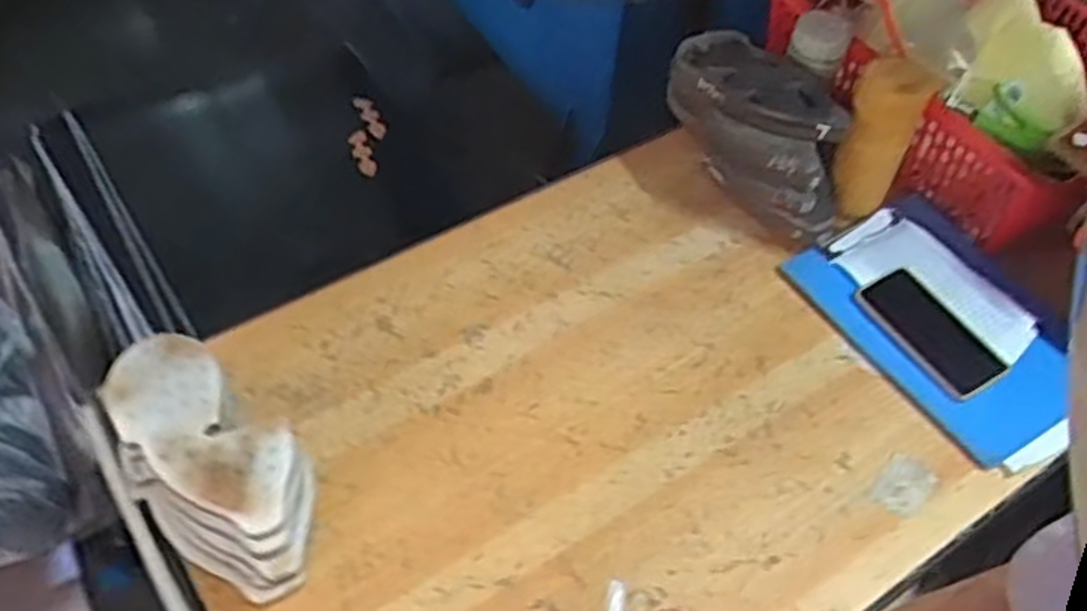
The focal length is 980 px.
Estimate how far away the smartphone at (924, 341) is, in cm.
108.8
